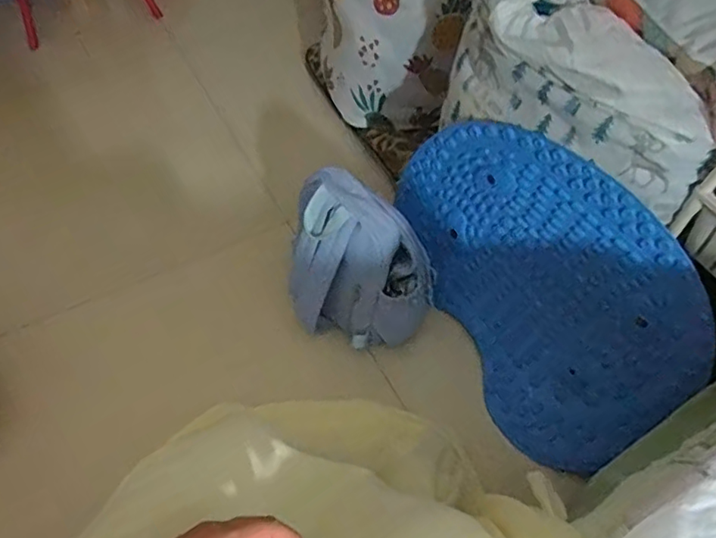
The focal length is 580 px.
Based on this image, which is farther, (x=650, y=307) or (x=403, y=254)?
(x=403, y=254)

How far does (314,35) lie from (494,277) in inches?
40.60

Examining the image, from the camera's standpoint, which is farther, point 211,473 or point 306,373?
point 306,373

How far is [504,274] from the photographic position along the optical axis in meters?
1.056

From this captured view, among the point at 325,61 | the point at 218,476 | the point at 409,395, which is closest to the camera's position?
the point at 218,476

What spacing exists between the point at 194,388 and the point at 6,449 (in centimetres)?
38.8

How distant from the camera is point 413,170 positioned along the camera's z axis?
1126 millimetres

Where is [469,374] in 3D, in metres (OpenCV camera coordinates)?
(0.217, 0.206, 1.128)

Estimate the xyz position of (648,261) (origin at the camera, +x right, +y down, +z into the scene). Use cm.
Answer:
(42.4, -1.1, 84.7)

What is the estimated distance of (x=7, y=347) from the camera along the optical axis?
1.135m

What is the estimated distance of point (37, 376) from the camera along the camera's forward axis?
1175 mm

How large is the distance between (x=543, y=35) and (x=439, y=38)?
0.446 metres

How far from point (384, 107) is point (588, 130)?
687 millimetres

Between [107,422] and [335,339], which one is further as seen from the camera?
[107,422]

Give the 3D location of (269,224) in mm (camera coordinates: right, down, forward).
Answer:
(-318, -160, 2088)

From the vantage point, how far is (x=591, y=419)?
96.7cm

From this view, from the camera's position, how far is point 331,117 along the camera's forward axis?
5.829 ft

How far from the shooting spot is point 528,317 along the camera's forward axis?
1.047 meters

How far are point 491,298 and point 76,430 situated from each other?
0.894m

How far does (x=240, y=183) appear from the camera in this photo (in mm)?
2123

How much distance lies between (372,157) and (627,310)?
82.9cm

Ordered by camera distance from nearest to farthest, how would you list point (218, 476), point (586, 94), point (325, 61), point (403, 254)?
point (218, 476), point (586, 94), point (403, 254), point (325, 61)

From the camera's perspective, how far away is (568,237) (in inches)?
36.99
